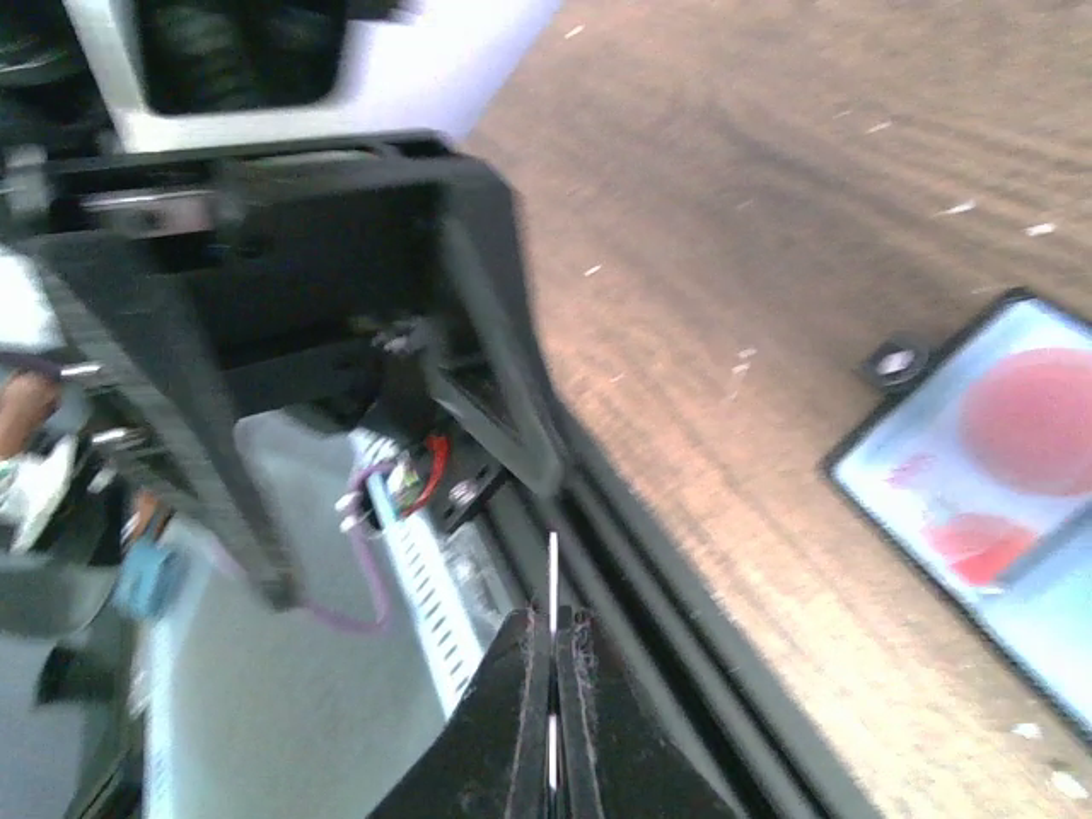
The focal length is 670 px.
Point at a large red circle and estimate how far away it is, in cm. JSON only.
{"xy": [1029, 408], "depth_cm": 23.3}
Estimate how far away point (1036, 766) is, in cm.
20.8
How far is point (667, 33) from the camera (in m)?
0.472
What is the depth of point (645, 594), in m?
0.327
